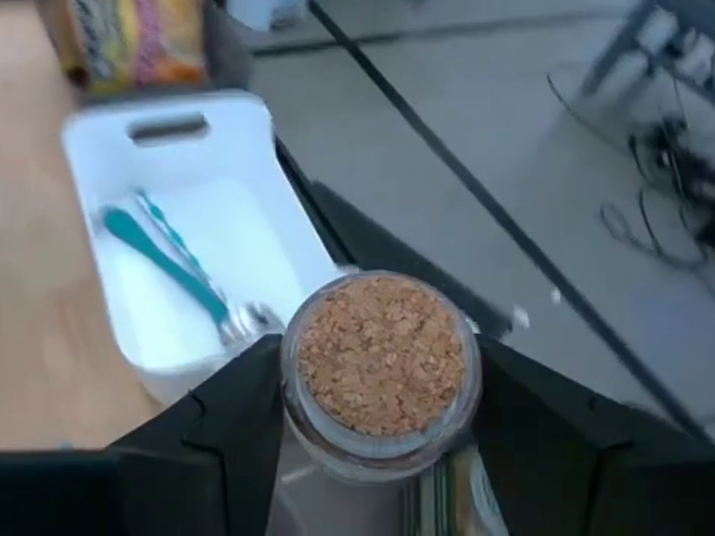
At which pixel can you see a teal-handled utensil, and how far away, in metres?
[169,261], 0.342 metres

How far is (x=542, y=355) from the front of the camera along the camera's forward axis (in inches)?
58.13

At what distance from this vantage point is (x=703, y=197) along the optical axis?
2105 mm

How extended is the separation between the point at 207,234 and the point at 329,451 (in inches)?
12.34

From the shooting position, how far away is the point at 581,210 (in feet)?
6.293

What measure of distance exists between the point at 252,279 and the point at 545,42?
2864 mm

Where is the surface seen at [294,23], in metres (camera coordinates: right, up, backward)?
(-0.294, 1.128, -2.199)

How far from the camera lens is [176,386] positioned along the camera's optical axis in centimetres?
25.0

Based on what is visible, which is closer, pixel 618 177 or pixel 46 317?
pixel 46 317

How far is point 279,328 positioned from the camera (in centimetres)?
31.4

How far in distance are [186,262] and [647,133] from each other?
2.601m

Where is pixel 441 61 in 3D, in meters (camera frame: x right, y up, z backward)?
(0.394, 0.976, -2.307)

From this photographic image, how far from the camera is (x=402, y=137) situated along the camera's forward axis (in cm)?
190.3

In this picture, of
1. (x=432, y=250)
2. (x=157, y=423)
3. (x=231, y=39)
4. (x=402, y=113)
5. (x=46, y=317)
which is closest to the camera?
(x=157, y=423)

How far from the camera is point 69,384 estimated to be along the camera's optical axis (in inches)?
11.16

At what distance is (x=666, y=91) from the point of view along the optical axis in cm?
261.7

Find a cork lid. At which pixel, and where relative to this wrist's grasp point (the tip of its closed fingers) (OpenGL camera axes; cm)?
(379,358), offset (0.1, 0.3, 2.2)

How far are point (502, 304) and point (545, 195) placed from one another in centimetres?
60.5

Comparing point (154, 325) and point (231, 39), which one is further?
point (231, 39)
